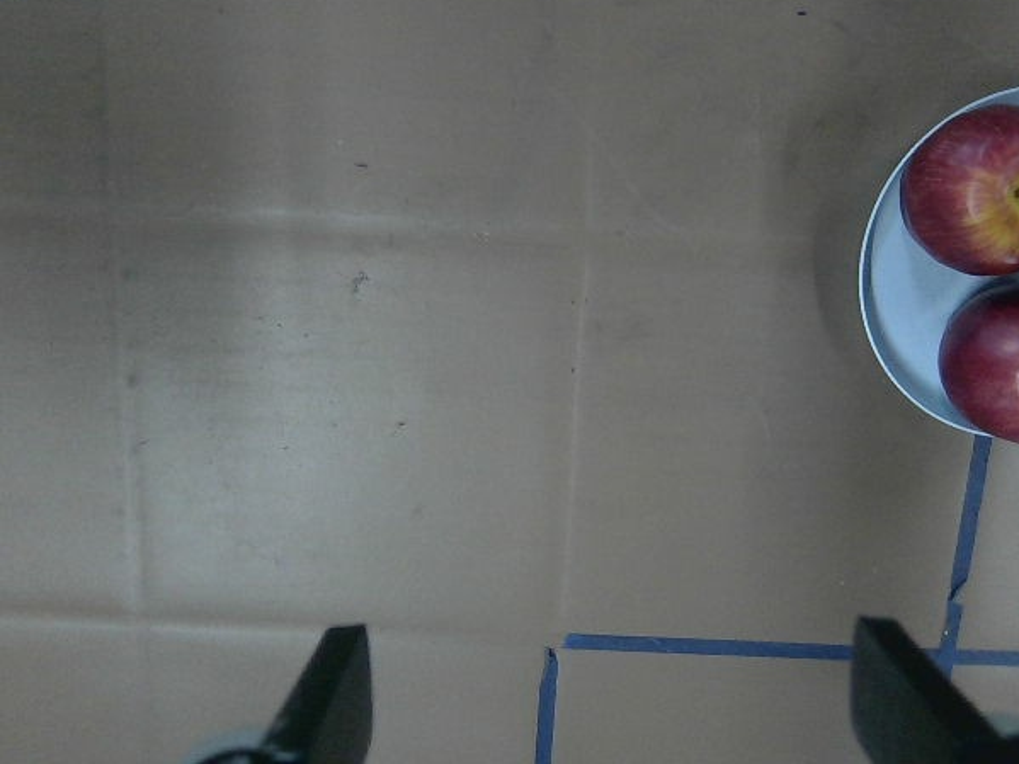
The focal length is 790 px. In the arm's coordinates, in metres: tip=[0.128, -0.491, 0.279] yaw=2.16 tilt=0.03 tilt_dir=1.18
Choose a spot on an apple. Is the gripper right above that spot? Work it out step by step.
Apple: at (992, 184)
Going straight down, the gripper lands at: (566, 401)
Offset right in the picture ≈ 0.186 m
Offset up in the picture ≈ 0.105 m
Picture right, in the arm's axes = (cos(yaw), sin(yaw)) = (cos(2.16), sin(2.16)) = (-0.556, 0.831)
Picture up, in the arm's axes = (-sin(yaw), cos(yaw)) = (-0.831, -0.556)
Move = offset right × picture right + offset up × picture up = 0.186 × (-0.556, 0.831) + 0.105 × (-0.831, -0.556) = (-0.191, 0.096) m
Target = tip + move = (0.128, -0.491) + (-0.191, 0.096) = (-0.063, -0.395) m
Distance to move = √((-0.191)² + 0.096²) = 0.214 m
Lined up (within 0.02 m)? 0.214 ≥ 0.02, so no
